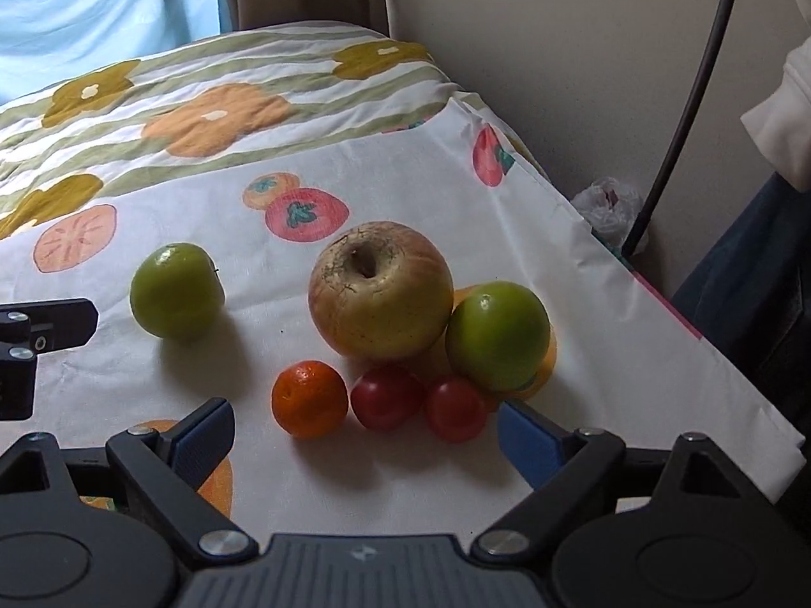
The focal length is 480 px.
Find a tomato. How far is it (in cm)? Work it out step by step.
Location: (386, 399)
Opposite edges: (356, 417), (415, 377)
Span in the image = sqrt((415 - 356)**2 + (417 - 377)**2) = 71 px
True span ~ 3.3 cm
Depth = focal length * true span / span in the image = 480 * 3.3 / 71 = 22.3 cm
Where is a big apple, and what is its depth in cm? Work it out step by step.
Location: (380, 289)
Opposite edges: (311, 316), (449, 270)
Span in the image = sqrt((449 - 311)**2 + (316 - 270)**2) = 145 px
True span ~ 7.0 cm
Depth = focal length * true span / span in the image = 480 * 7.0 / 145 = 23.2 cm
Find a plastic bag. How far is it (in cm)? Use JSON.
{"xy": [607, 207], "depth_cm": 75.6}
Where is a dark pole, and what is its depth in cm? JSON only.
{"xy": [699, 85], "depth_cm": 38.4}
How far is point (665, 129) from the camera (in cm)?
62.7
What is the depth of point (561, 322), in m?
0.25
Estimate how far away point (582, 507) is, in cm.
6.6
